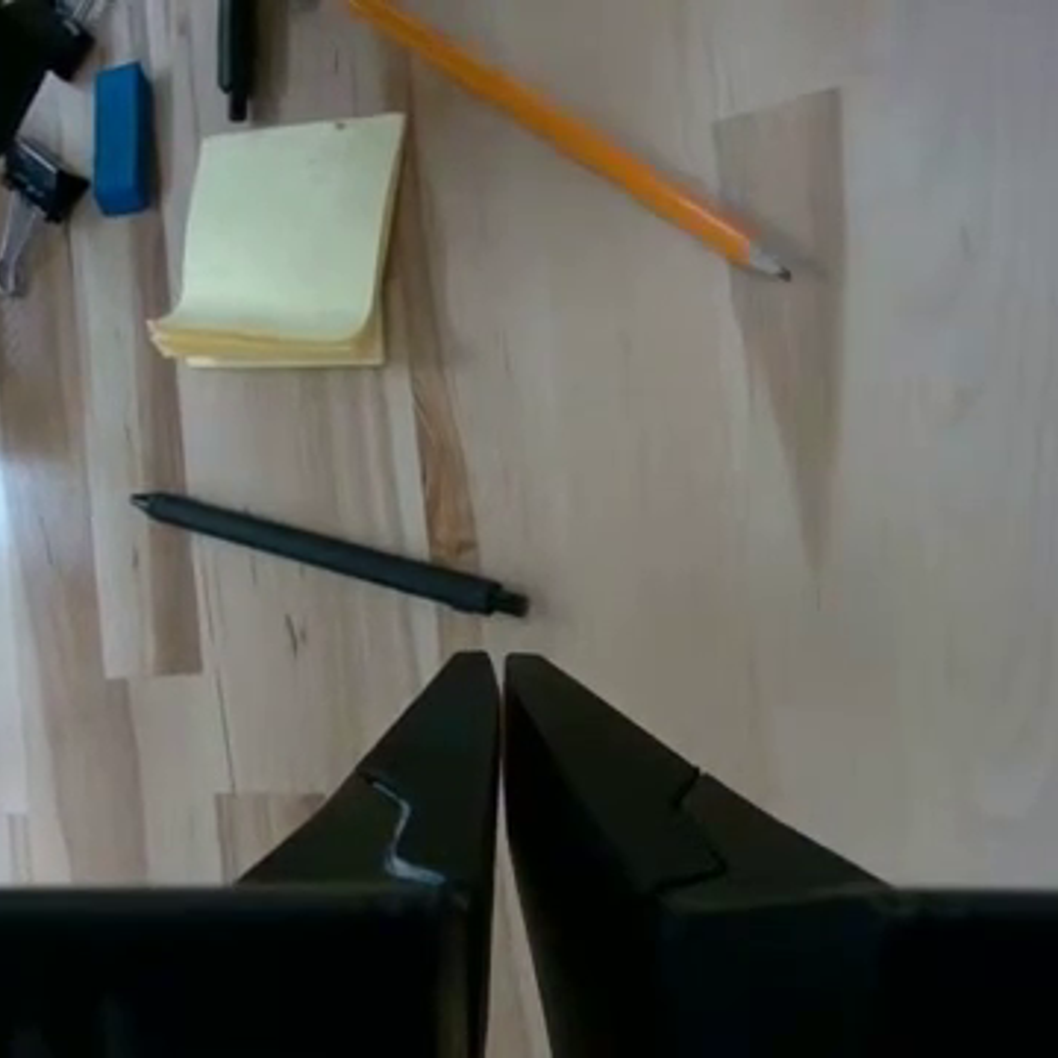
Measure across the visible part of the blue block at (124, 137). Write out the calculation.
Actual size ≈ 5.1 cm
Edges: (124, 66), (124, 213)
Size in the image = 213 − 66 = 147 px
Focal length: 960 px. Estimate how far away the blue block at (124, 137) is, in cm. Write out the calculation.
Depth = focal length × actual size ÷ size in the image = 960 × 5.1 ÷ 147 = 33.3 cm
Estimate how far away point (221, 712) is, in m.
0.313
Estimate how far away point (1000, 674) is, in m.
0.215
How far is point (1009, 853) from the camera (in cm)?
21.4
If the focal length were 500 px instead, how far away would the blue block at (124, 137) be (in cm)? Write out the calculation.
Depth = focal length × actual size ÷ size in the image = 500 × 5.1 ÷ 147 = 17.3 cm
